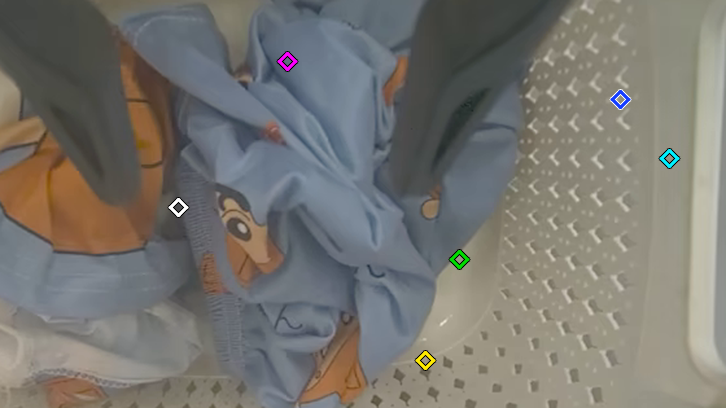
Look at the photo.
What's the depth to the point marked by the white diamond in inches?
9.7 inches
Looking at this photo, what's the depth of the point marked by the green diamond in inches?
11.5 inches
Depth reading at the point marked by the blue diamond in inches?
8.1 inches
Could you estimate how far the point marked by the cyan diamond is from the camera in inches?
7.3 inches
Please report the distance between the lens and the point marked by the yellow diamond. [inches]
11.0 inches
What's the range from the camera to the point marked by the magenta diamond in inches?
8.6 inches
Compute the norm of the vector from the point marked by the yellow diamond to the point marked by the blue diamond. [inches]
5.2 inches
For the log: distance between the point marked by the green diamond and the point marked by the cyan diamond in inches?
4.6 inches
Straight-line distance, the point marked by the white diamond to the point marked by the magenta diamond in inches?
2.8 inches
